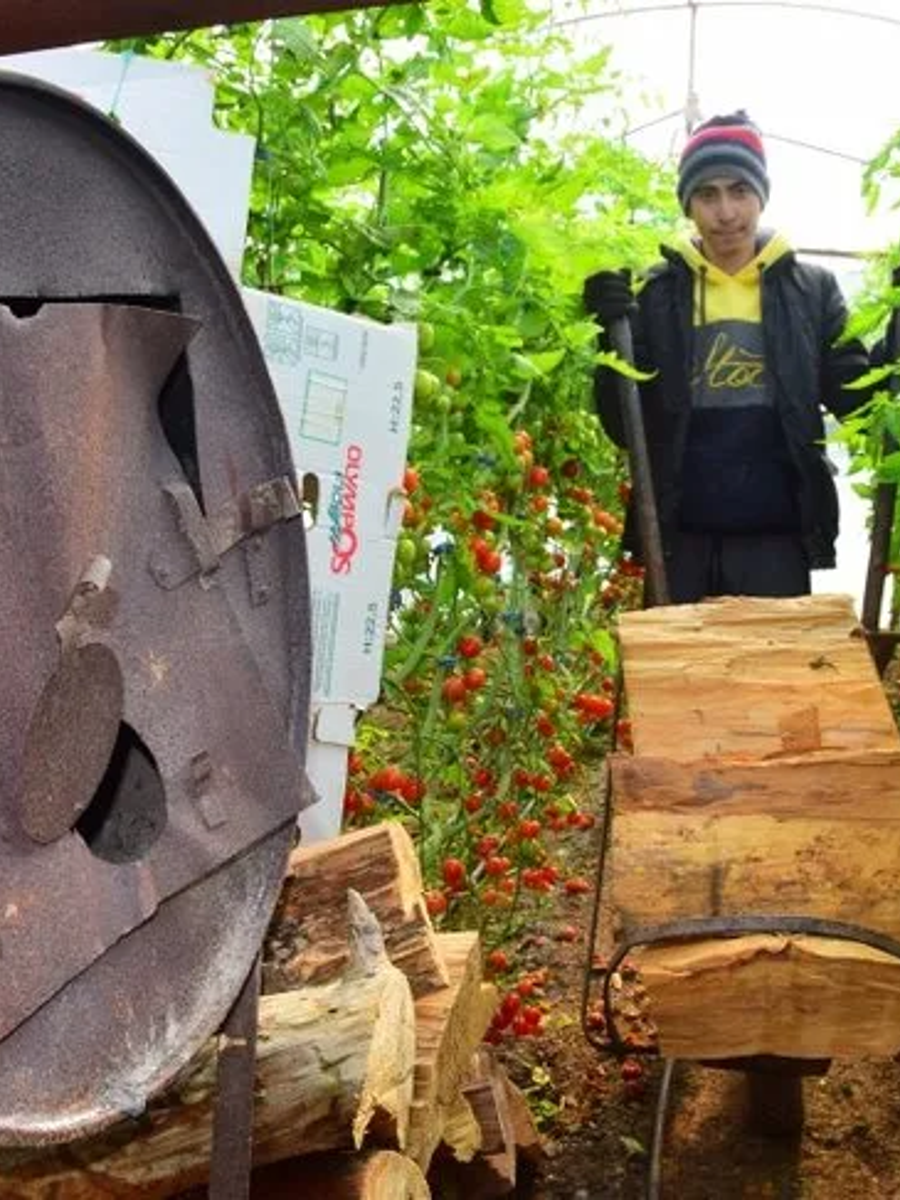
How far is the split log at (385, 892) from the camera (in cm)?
212.3
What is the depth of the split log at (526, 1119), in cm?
301.6
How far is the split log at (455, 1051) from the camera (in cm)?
210.9
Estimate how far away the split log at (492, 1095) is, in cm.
257.0
